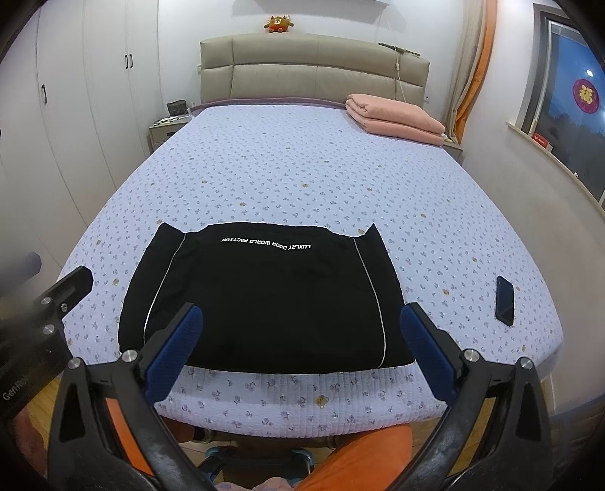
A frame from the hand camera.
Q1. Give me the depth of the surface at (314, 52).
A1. Approximately 137.8 cm

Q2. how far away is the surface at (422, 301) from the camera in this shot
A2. Approximately 43.0 cm

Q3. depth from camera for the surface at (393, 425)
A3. Approximately 26.9 cm

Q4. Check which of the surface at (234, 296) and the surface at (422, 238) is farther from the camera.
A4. The surface at (422, 238)

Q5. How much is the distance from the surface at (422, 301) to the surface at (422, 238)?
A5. Approximately 20.9 cm

